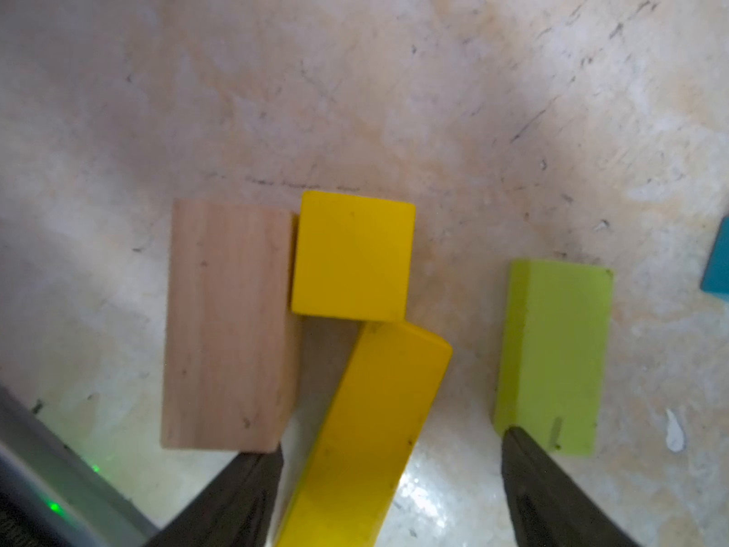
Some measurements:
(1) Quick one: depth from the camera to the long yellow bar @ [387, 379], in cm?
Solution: 9.6 cm
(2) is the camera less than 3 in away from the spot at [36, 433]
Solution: no
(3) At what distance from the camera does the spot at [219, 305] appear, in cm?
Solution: 7.9 cm
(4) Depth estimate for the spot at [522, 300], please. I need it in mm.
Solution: 99 mm
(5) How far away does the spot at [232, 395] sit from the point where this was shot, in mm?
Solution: 80 mm
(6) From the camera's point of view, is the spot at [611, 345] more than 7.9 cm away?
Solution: yes
